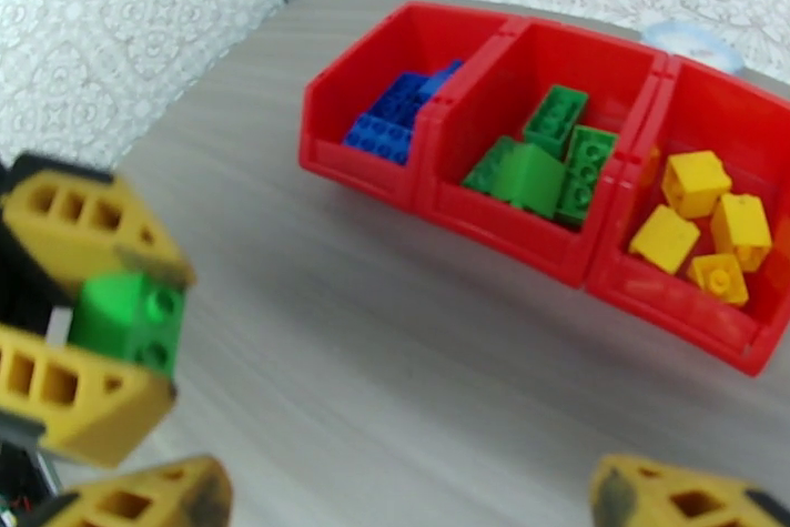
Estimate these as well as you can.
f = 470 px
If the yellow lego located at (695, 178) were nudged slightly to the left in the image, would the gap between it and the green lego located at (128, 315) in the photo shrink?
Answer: yes
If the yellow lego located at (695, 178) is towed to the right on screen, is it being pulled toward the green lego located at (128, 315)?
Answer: no
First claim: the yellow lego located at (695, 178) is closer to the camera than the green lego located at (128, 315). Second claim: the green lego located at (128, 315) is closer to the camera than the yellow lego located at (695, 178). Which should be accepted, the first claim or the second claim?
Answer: the second claim
